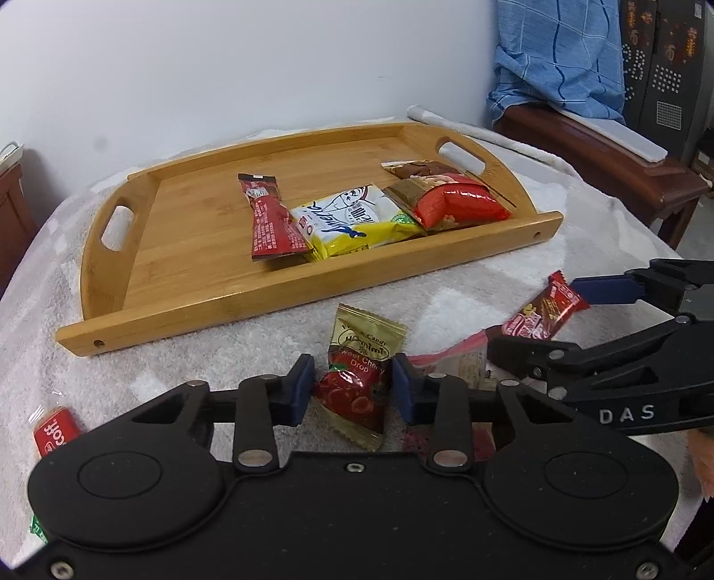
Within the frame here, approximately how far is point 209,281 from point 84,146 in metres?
0.502

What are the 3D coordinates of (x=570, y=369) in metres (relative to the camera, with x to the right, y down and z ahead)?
(0.086, 0.034, 0.109)

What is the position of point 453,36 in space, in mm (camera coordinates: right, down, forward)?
(199, -492, 514)

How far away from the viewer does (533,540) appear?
36mm

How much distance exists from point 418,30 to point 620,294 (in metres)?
0.586

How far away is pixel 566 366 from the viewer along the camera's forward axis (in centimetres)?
11.1

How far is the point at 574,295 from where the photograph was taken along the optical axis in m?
0.189

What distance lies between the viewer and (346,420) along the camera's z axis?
0.134m

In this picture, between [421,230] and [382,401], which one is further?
[421,230]

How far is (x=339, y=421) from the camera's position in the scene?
0.444 feet

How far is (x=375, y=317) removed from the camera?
0.165m

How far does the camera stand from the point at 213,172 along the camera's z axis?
33.3cm

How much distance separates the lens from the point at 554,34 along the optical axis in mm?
459

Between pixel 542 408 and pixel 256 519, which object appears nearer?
pixel 256 519

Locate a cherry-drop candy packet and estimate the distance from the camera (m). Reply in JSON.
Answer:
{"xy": [362, 379], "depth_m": 0.137}

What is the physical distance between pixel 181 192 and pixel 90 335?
19.6 cm

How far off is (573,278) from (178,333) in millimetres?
282

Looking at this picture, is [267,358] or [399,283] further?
[399,283]
